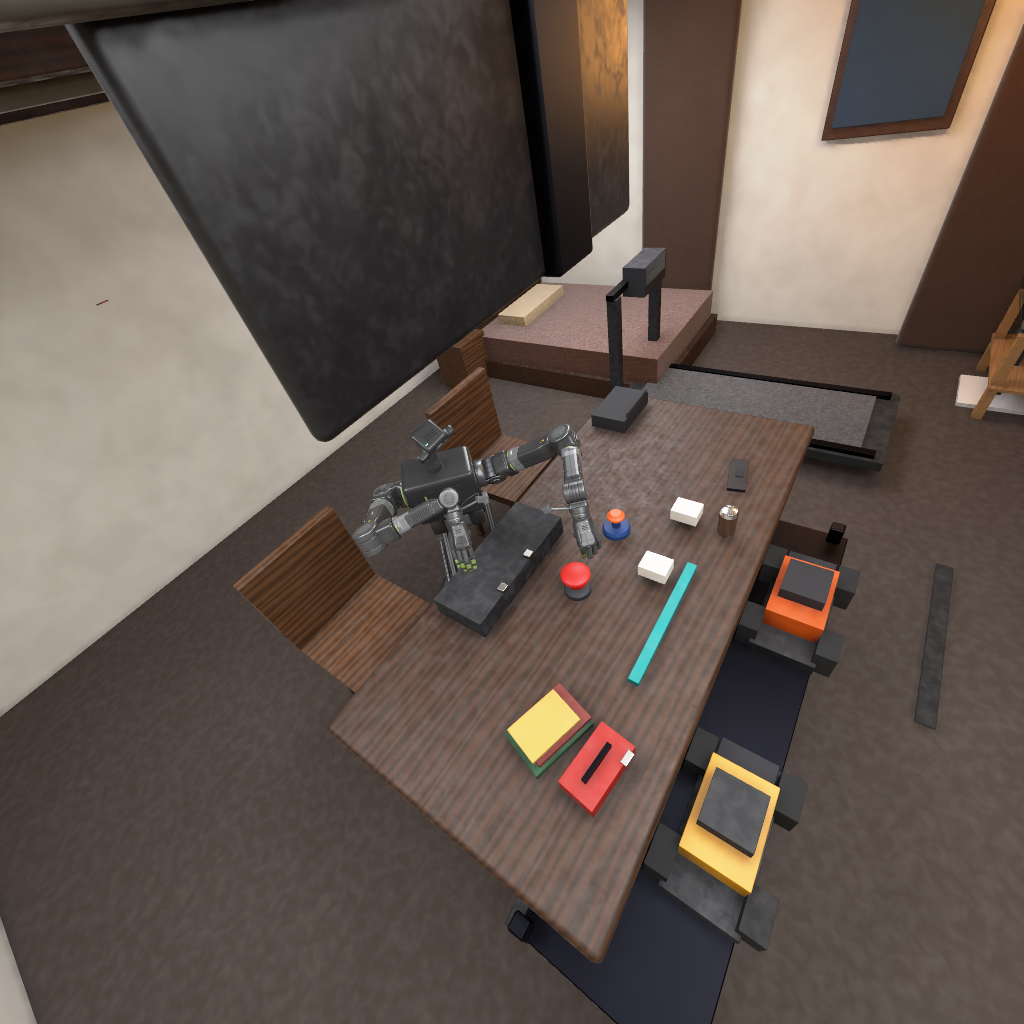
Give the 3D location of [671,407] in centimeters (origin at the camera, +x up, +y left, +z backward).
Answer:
(53.0, -81.0, -237.5)

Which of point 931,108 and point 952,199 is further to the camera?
point 952,199

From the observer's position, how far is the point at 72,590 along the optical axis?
2929 millimetres

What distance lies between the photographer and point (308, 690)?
2.549 m

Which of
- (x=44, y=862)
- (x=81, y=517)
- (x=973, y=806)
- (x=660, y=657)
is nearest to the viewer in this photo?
(x=660, y=657)

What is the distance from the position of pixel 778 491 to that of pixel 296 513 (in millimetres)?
3286

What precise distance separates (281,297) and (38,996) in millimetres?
2939

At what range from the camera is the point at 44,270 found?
7.987ft

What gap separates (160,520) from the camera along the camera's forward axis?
126.57 inches

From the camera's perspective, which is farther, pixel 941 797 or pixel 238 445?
pixel 238 445

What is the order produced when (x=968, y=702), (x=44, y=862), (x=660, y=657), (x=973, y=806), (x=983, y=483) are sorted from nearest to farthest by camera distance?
(x=660, y=657), (x=973, y=806), (x=968, y=702), (x=44, y=862), (x=983, y=483)

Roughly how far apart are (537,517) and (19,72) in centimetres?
189.8

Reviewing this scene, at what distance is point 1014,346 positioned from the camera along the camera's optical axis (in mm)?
2671

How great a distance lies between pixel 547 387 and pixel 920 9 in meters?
3.083

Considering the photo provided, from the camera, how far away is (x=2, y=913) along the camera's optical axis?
6.769 ft

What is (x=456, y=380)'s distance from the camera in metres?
4.465

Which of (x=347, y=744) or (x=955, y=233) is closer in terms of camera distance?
(x=347, y=744)

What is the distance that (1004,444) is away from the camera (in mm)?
2816

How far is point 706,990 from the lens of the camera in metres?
1.145

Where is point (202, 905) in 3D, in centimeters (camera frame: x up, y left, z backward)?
(-163.2, 128.4, -194.0)

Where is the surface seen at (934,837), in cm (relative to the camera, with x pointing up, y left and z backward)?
(-115.5, -149.9, -166.0)

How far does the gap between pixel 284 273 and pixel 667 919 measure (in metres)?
1.691

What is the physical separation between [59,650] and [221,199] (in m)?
3.730
